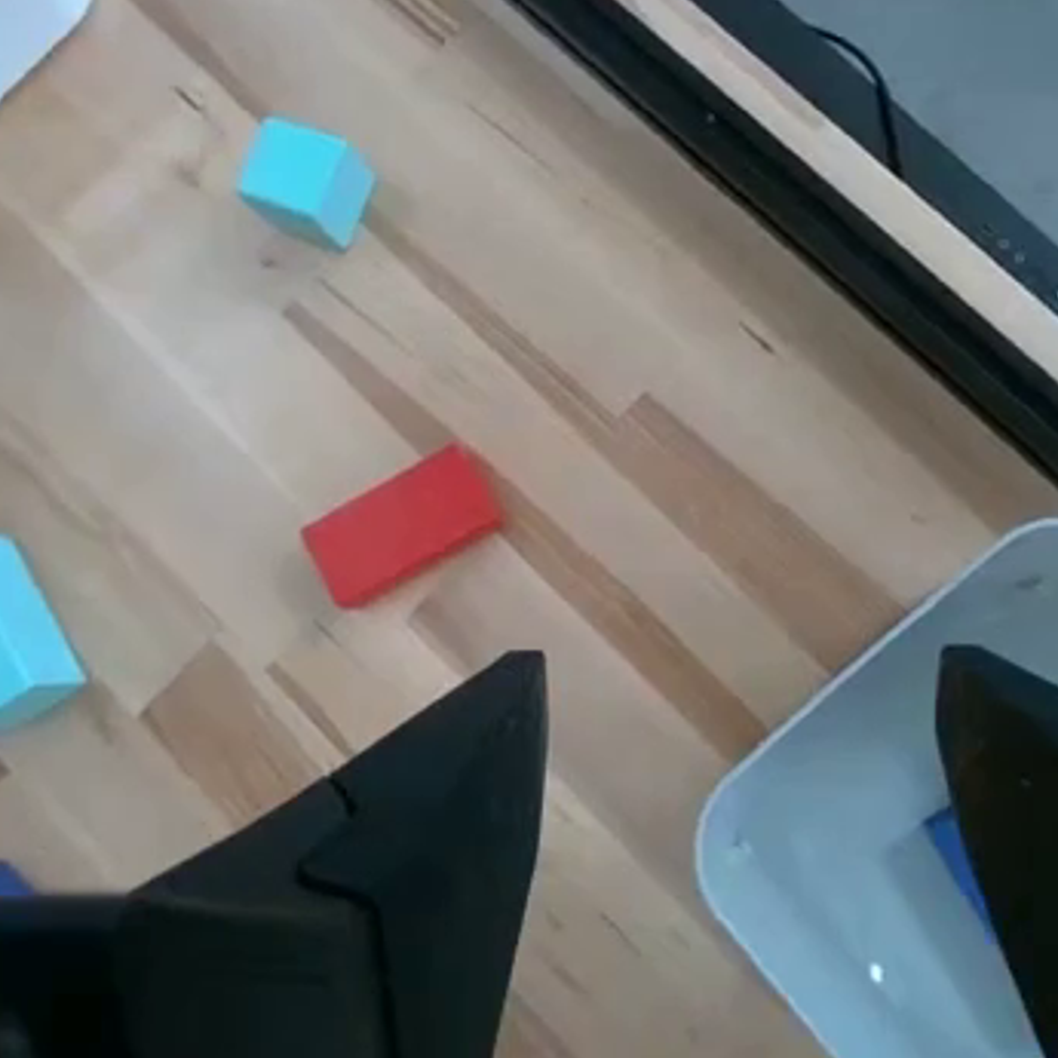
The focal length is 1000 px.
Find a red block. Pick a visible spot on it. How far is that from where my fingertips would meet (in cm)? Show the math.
Where the fingertips would meet: at (755, 688), depth ~ 10.9 cm
Red block: at (418, 516), depth ~ 33.3 cm
Forward = object depth - fingertip depth = 33.3 - 10.9 = 22.4 cm
Right of the fingertips ~ -9.1 cm
Down from the fingertips ~ -1.9 cm
Total distance = sqrt(forward**2 + right**2 + down**2) = sqrt(22.4**2 + (-9.1)**2 + (-1.9)**2) = 24.3 cm
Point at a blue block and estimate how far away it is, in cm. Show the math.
Position in the image: (305, 179)
Edge pixels: (288, 231), (323, 132)
Span in the image = sqrt((323 - 288)**2 + (231 - 132)**2) = 105 px
Real span ~ 3.5 cm
Distance from the camera = focal length * real span / span in the image = 1000 * 3.5 / 105 = 33.3 cm
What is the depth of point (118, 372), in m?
0.362
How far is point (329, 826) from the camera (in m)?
0.067
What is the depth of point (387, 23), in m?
0.372
